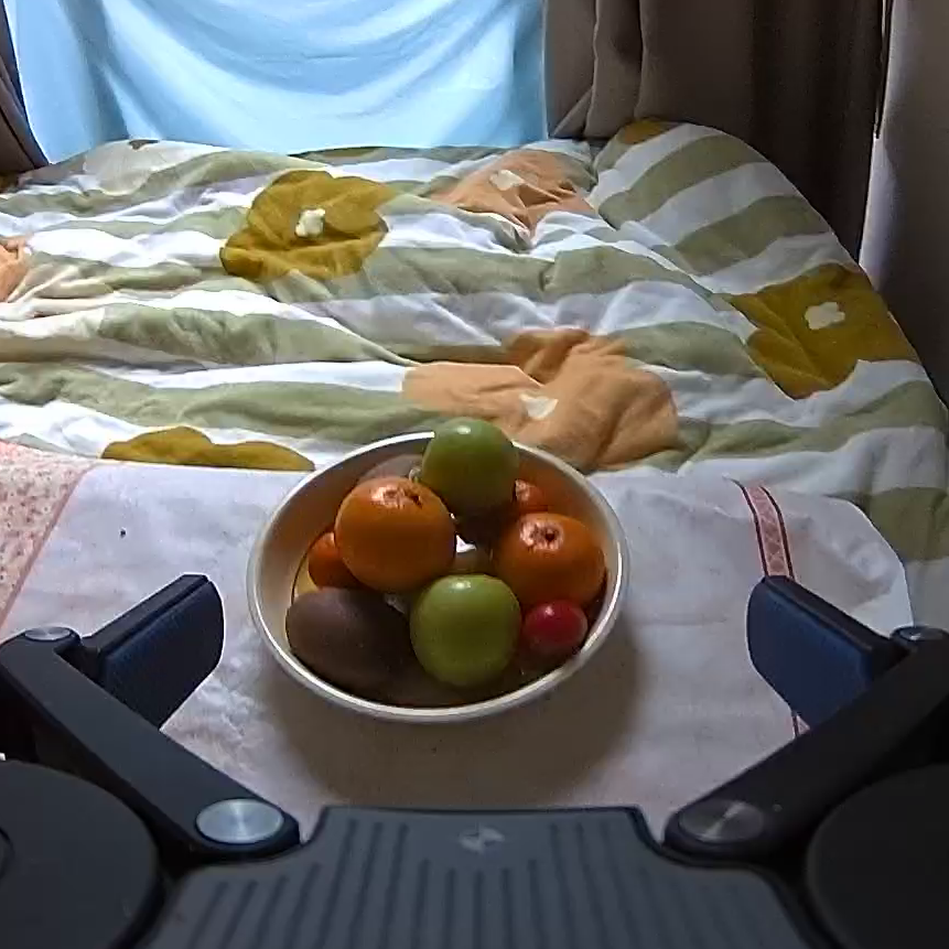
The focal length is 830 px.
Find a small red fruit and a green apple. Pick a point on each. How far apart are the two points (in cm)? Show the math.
Small red fruit: at (556, 627), depth: about 37.0 cm
Green apple: at (470, 464), depth: about 42.5 cm
Difference across the image: about 8.2 cm
Depth difference = 42.5 - 37.0 = 5.5 cm
Distance = sqrt(difference across the image^2 + depth difference^2) = sqrt(8.2^2 + 5.5^2) = 9.9 cm
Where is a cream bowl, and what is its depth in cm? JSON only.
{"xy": [263, 583], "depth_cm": 41.7}
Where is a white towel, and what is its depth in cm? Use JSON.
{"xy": [699, 594], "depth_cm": 43.4}
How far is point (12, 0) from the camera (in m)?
1.422
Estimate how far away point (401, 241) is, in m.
1.026
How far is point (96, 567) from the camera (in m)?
0.463
